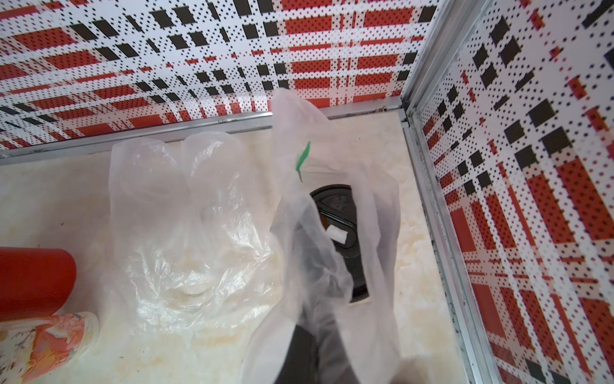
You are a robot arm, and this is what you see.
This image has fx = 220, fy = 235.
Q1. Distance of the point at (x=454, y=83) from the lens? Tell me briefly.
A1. The point at (x=454, y=83) is at a depth of 341 millimetres.

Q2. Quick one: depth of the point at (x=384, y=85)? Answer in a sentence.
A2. The point at (x=384, y=85) lies at roughly 426 millimetres from the camera.

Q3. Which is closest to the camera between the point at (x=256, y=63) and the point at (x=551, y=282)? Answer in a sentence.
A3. Of the point at (x=256, y=63) and the point at (x=551, y=282), nearest the camera position is the point at (x=551, y=282).

